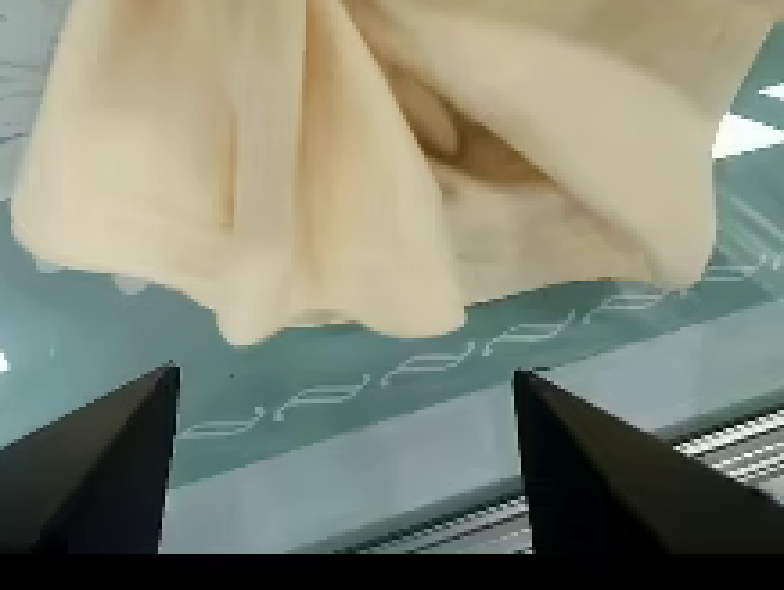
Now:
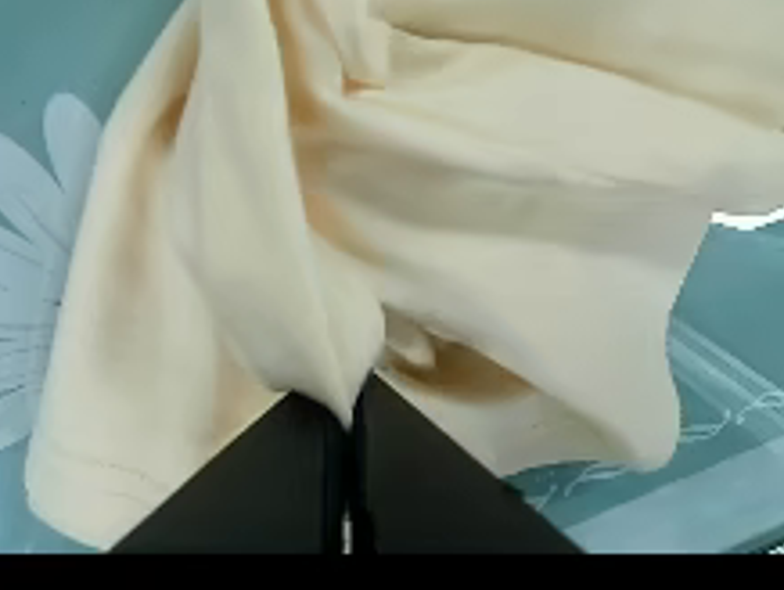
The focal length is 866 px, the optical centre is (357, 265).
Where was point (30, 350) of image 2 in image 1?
[35, 95]
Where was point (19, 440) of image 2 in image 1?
[21, 195]
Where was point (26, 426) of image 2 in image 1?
[28, 180]
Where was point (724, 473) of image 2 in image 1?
[751, 320]
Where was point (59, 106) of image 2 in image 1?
out of view
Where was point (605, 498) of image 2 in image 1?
[625, 332]
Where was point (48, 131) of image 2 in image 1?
out of view
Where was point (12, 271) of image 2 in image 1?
[15, 0]
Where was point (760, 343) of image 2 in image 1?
out of view
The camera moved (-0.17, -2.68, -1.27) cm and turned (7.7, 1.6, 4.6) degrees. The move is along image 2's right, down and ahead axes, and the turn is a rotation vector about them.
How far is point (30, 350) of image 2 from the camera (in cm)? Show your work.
Match in image 1: (35, 95)
Lens distortion: small
Without the rotation = (35, 95) rotated by (-7.7, -1.6, -4.6) degrees = (4, 239)
Parallax in y = 239 − 350 = -111 px
Pixels from centre = 239 − 265 = -26 px
Depth = (focal length × move down − pixels from centre × move ahead) / parallax = (866 × (-2.68) − (-26) × (-1.27)) / (-111) = (-2320.88 − 33.02) / (-111) = -2353.9 / (-111) = 21.2 cm
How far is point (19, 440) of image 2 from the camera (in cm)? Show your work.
Match in image 1: (21, 195)
Lens distortion: small
Without the rotation = (21, 195) rotated by (-7.7, -1.6, -4.6) degrees = (-7, 340)
Parallax in y = 340 − 440 = -100 px
Pixels from centre = 340 − 265 = 75 px
Depth = (focal length × move down − pixels from centre × move ahead) / parallax = (866 × (-2.68) − 75 × (-1.27)) / (-100) = (-2320.88 − (-95.25)) / (-100) = -2225.63 / (-100) = 22.3 cm
